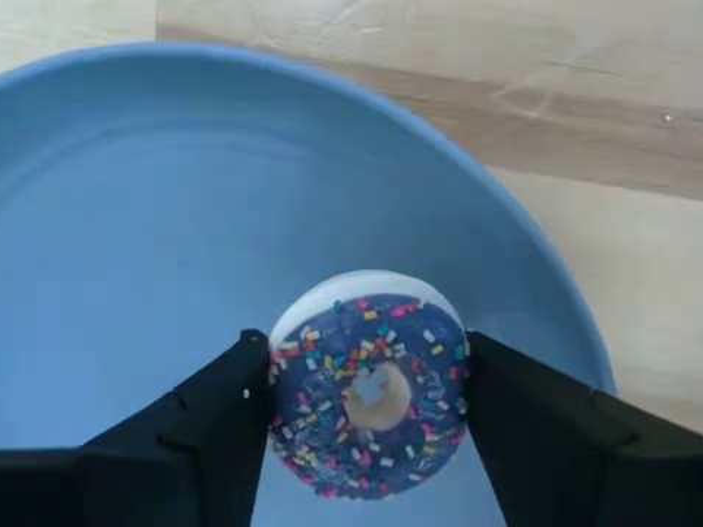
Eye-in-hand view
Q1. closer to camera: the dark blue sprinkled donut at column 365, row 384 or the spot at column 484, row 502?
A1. The nearer one is the dark blue sprinkled donut at column 365, row 384.

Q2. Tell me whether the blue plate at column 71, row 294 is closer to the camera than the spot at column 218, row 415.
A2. no

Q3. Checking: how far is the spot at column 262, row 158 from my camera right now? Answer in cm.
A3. Depth: 11.1 centimetres.

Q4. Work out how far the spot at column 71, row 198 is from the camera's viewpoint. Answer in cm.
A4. Looks like 11.6 centimetres.

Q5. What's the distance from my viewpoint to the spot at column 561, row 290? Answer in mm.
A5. Looks like 109 millimetres.

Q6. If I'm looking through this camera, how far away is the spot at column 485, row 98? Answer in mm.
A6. About 119 millimetres from the camera.

